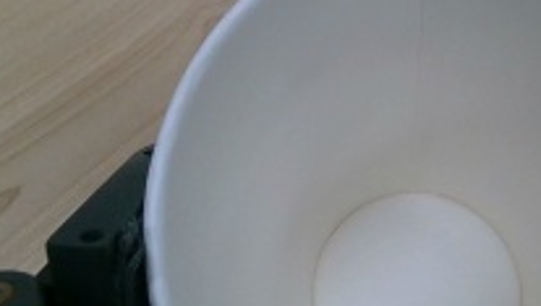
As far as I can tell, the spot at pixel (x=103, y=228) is 7.3 cm from the camera.
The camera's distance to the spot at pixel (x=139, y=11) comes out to 18.6 cm.
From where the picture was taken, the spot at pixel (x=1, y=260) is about 16.3 cm away.
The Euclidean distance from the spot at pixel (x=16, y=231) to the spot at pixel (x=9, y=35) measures 6.2 cm.
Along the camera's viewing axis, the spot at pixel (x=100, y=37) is 18.3 cm out.
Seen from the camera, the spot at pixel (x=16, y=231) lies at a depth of 16.5 cm.
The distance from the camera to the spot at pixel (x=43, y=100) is 17.8 cm.
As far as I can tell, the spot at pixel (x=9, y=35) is 18.6 cm from the camera.
